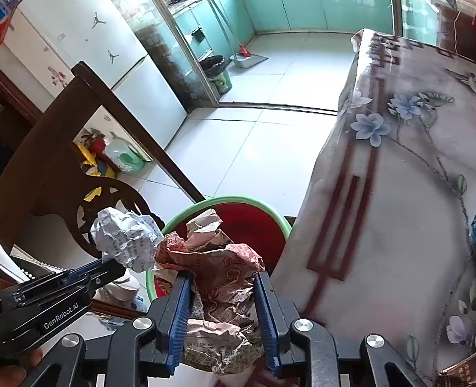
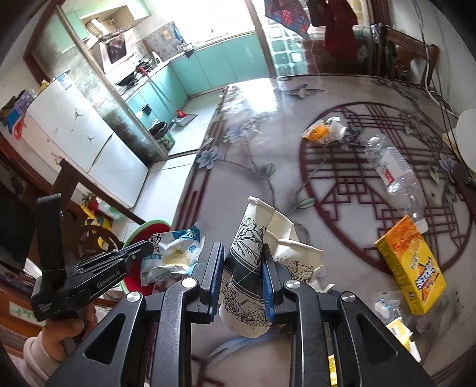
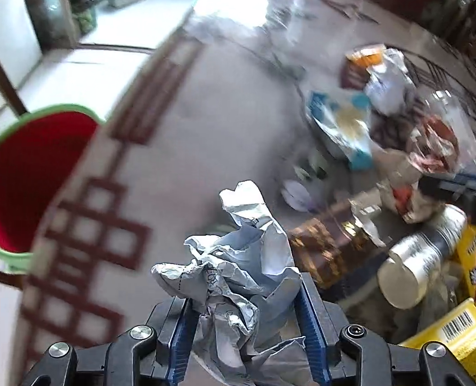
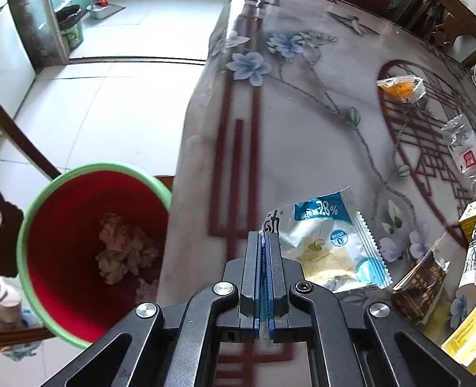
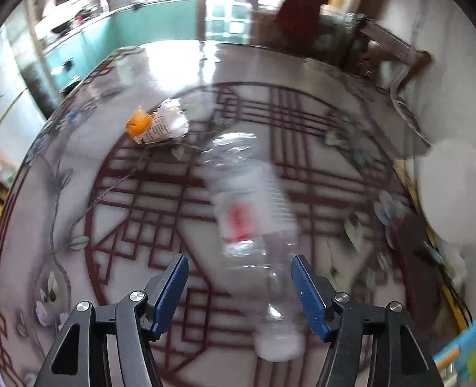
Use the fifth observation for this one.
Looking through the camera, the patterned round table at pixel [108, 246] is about 0.156 m away.
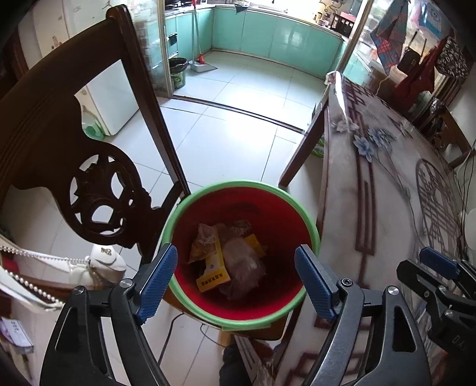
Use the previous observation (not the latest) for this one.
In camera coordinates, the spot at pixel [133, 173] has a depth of 0.195 m.
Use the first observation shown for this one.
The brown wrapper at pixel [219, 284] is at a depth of 0.114 m.
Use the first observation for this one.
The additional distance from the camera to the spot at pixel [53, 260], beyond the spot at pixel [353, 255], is 1.218 m.
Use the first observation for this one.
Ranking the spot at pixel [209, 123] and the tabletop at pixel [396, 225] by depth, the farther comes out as the spot at pixel [209, 123].
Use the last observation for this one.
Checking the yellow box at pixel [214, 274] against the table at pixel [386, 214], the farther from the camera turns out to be the yellow box.
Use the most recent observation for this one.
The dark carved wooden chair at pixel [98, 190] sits 0.228 m from the camera.
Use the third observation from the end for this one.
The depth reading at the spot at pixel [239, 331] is 0.071 m.
